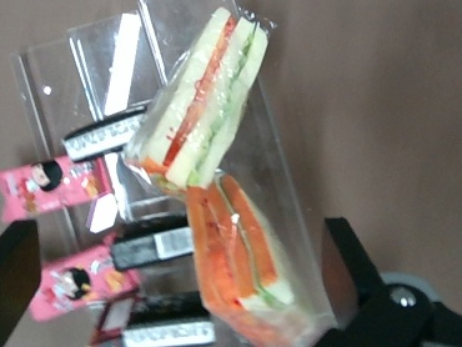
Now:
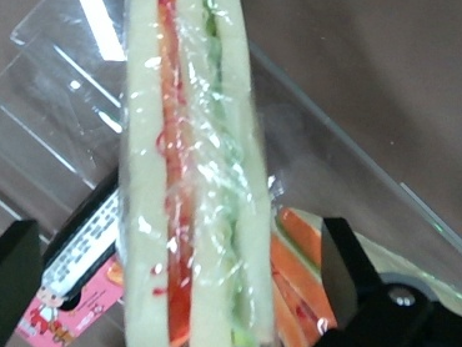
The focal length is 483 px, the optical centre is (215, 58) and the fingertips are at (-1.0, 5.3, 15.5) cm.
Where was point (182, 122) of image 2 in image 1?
[212, 82]
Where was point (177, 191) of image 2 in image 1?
[195, 107]
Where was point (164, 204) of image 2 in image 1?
[186, 109]
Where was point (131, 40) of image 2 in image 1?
[205, 32]
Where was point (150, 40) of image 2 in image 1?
[214, 37]
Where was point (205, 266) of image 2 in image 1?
[193, 140]
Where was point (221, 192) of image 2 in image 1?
[215, 118]
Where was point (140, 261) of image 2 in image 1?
[166, 121]
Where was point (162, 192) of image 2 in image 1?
[188, 103]
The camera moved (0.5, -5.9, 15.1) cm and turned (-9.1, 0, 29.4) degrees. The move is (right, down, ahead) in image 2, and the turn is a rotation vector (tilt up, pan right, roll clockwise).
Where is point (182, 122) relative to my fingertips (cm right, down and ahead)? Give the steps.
Match in image 1: (212, 82)
Lens distortion: small
With the camera's turn undone = (212, 82) rotated by (9.1, 0, -29.4) degrees = (205, 7)
Shift in y = 7 - 122 = -115 px
Pixels from centre = 7 - 58 = -51 px
Depth = (focal length · move down - pixels from centre · move ahead) / shift = (483 · (-5.9) - (-51) · 15.1) / (-115) = (-2849.7 - (-770.1)) / (-115) = -2079.6 / (-115) = 18.1 cm
Right of the camera = (x - centre x) · depth / focal length = (182 - 215) · 18.1 / 483 = -1.2 cm
Down from the camera = (y - centre y) · depth / focal length = (122 - 58) · 18.1 / 483 = 2.4 cm
From the fingertips = (right, down, depth) - fingertips = (-1.2, 2.4, 18.1) - (-1.0, 5.3, 15.5) = (-0.2, -2.9, 2.6) cm
Is that point where the fingertips would close? no
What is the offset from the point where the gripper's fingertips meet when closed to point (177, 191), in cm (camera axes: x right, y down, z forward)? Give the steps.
Match in image 1: (195, 107)
Lens distortion: small
With the camera's turn undone = (195, 107) rotated by (9.1, 0, -29.4) degrees = (202, 37)
Shift in y = 37 - 191 = -154 px
Pixels from centre = 37 - 58 = -21 px
Depth = (focal length · move down - pixels from centre · move ahead) / shift = (483 · (-5.9) - (-21) · 15.1) / (-154) = (-2849.7 - (-317.1)) / (-154) = -2532.6 / (-154) = 16.4 cm
Right of the camera = (x - centre x) · depth / focal length = (177 - 215) · 16.4 / 483 = -1.3 cm
Down from the camera = (y - centre y) · depth / focal length = (191 - 58) · 16.4 / 483 = 4.5 cm
From the fingertips = (right, down, depth) - fingertips = (-1.3, 4.5, 16.4) - (-1.0, 5.3, 15.5) = (-0.3, -0.8, 0.9) cm
Is that point where the fingertips would close? maybe
